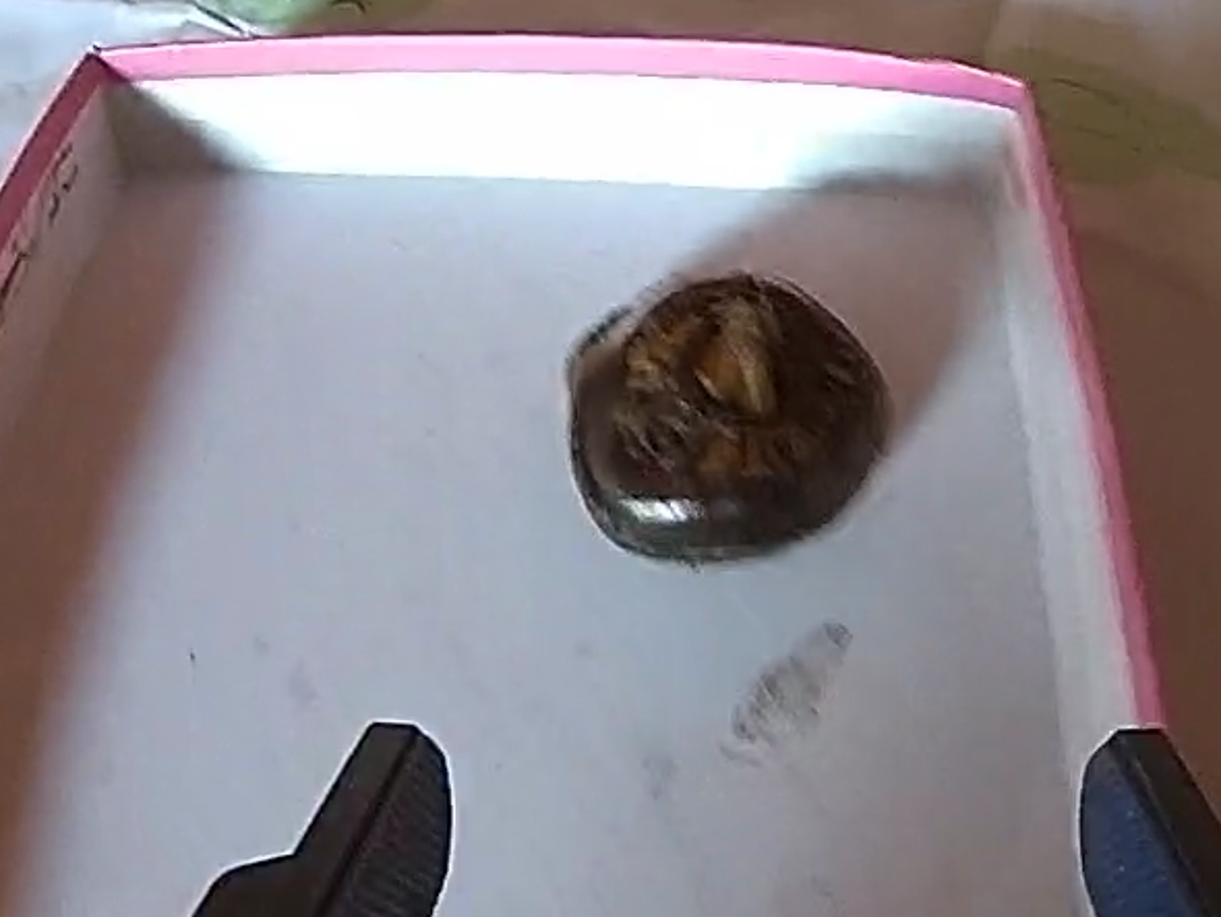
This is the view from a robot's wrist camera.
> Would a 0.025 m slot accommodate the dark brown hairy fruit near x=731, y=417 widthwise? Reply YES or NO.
NO
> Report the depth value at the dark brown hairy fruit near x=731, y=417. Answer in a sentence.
The depth of the dark brown hairy fruit near x=731, y=417 is 7.1 in.
